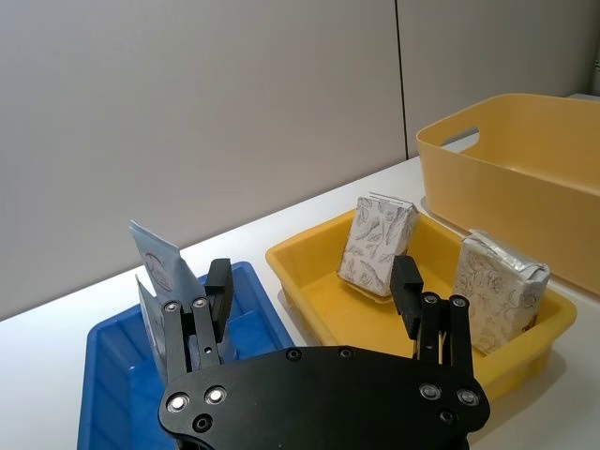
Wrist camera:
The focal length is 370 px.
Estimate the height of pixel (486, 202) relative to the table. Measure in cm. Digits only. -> 7.5
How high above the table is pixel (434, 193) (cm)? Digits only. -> 6.2
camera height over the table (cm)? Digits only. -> 30.4
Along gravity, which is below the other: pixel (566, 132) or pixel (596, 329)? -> pixel (596, 329)
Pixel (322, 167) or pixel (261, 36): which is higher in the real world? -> pixel (261, 36)
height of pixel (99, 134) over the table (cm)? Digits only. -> 20.0
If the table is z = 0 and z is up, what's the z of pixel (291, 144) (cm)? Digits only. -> 10.4
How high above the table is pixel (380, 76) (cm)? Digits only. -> 16.6
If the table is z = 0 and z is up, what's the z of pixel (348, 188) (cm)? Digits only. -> 0.0
